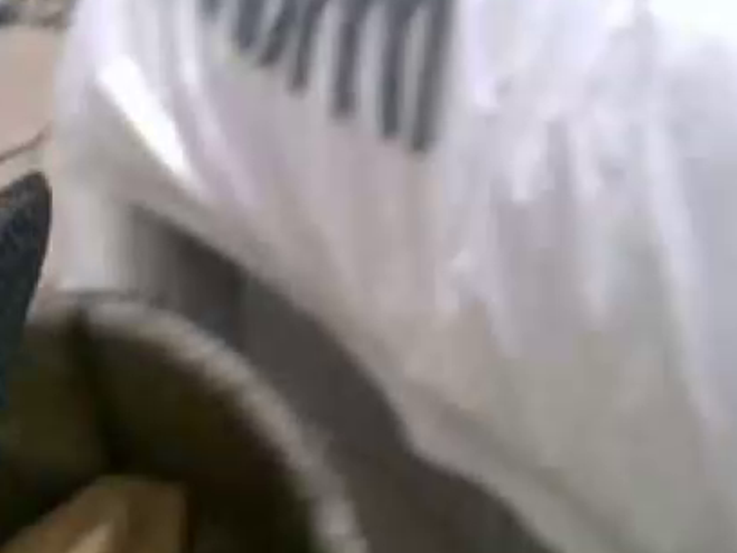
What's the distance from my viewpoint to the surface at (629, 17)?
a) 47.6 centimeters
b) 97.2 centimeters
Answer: a)
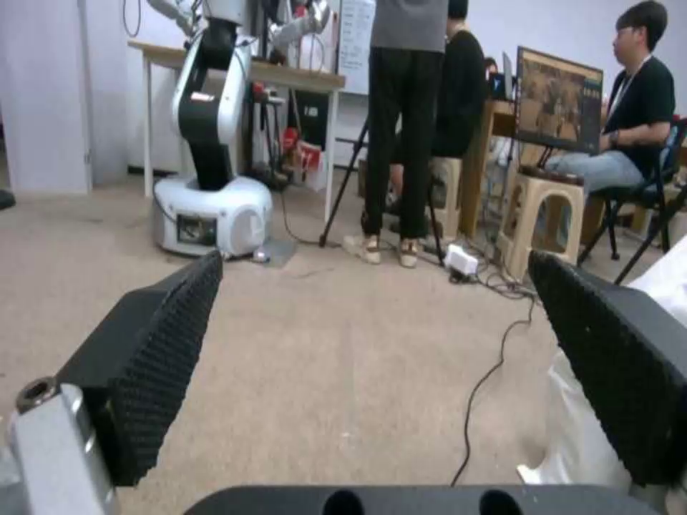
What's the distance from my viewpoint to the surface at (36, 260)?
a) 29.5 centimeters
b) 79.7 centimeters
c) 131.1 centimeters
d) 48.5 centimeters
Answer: c)
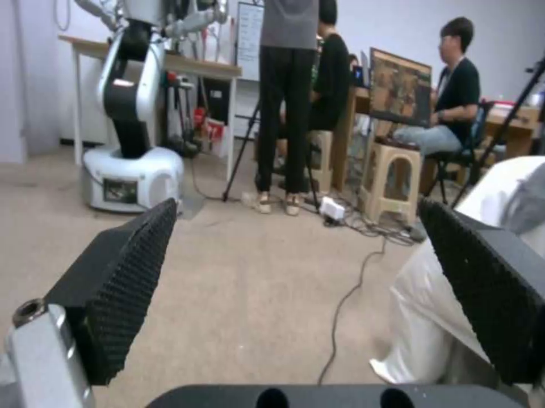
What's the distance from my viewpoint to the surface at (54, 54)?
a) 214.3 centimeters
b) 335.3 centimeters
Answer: a)
